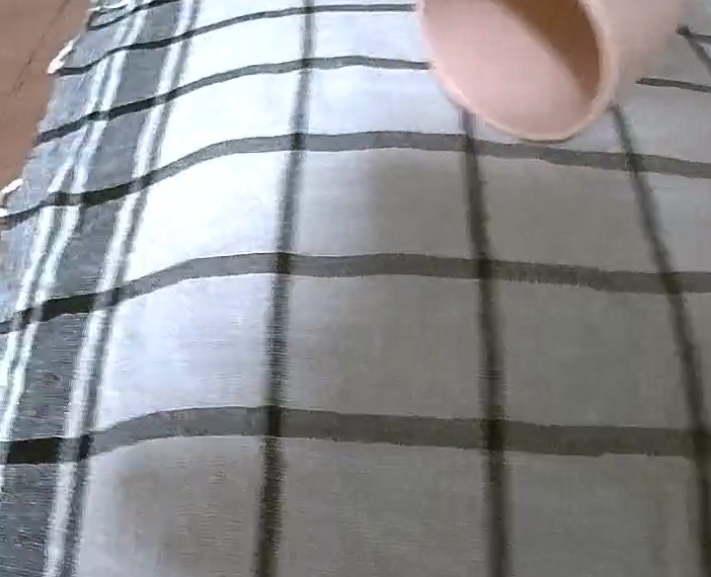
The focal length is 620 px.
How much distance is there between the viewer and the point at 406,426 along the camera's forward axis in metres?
0.159

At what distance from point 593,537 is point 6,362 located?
0.190 metres

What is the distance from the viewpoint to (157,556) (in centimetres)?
14.6

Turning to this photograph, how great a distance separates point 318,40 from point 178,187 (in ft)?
0.323

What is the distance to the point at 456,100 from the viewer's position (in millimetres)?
227

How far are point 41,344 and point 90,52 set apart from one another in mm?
188

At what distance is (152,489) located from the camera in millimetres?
157

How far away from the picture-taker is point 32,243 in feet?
0.715

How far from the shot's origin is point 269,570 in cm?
14.1

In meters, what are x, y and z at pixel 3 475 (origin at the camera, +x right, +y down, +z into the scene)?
(-0.110, 0.053, 0.165)

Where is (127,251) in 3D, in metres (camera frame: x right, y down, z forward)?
(-0.078, -0.015, 0.207)

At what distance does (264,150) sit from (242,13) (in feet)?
0.377

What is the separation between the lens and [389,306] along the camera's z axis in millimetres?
180

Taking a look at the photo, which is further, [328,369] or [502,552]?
[328,369]

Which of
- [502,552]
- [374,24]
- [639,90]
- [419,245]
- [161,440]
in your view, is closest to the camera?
[502,552]

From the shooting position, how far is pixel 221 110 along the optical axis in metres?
0.242

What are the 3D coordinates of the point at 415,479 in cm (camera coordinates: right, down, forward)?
(1.6, 4.7, 15.1)

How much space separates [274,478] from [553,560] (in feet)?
0.244

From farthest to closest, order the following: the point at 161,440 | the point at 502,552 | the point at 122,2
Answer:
the point at 122,2 > the point at 161,440 > the point at 502,552

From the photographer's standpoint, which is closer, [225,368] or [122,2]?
[225,368]

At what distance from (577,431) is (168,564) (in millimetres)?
113

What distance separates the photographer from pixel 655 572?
0.425 ft
